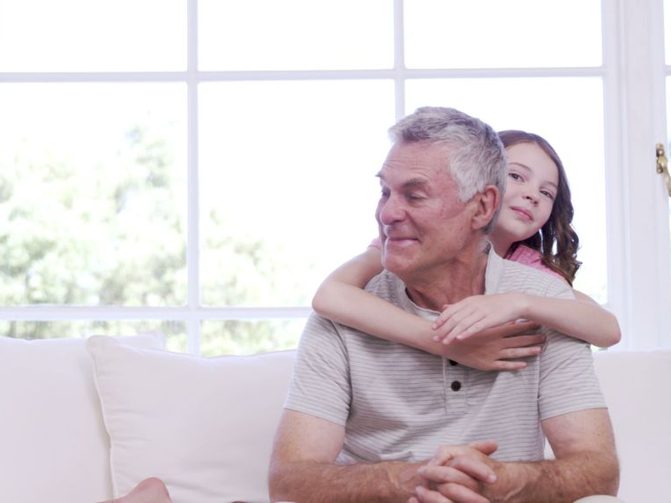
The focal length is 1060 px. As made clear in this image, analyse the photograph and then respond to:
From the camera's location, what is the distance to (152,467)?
7.58ft

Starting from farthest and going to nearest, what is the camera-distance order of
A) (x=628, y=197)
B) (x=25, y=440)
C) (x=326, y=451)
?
(x=628, y=197), (x=25, y=440), (x=326, y=451)

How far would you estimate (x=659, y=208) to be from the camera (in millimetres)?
3217

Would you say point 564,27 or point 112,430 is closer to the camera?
point 112,430

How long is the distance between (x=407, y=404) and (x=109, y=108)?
68.8 inches

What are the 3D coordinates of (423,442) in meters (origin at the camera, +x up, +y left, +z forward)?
(-0.35, -0.16, 1.95)

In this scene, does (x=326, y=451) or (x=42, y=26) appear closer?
(x=326, y=451)

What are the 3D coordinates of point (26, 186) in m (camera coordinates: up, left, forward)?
(0.20, 0.96, 3.29)

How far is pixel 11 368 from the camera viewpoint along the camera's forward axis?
7.65ft

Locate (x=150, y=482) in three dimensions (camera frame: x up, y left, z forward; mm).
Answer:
(-470, 376, 2147)

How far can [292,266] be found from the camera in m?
3.26

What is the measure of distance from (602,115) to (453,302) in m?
1.46

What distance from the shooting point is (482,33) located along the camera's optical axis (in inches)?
130

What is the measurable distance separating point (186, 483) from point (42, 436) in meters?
0.33

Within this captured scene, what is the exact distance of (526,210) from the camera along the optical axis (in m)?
2.45

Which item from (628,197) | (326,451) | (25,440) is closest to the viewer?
(326,451)

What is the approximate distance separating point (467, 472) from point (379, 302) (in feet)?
1.27

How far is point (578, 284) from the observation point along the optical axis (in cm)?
326

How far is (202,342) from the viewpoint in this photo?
3249 mm

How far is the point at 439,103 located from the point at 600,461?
1.67m

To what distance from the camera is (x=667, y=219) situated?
3218 millimetres

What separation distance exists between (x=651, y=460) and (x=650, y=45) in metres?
1.37

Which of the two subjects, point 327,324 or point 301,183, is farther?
point 301,183
